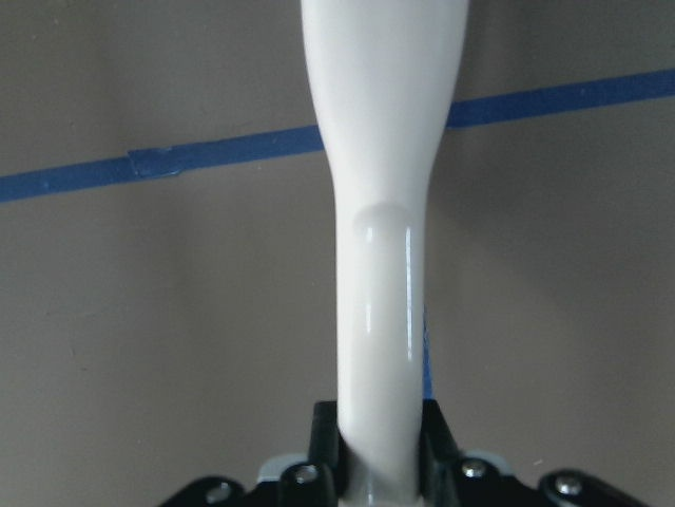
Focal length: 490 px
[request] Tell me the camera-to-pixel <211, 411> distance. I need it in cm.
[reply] About 23.3 centimetres
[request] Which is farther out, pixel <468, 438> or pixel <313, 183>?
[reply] Pixel <468, 438>
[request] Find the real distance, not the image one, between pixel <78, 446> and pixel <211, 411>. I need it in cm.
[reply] About 7.0 centimetres
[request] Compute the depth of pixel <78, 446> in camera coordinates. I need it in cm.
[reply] About 23.8 centimetres
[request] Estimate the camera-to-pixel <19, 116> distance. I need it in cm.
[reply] About 17.6 centimetres
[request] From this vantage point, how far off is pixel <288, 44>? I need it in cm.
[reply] About 17.0 centimetres
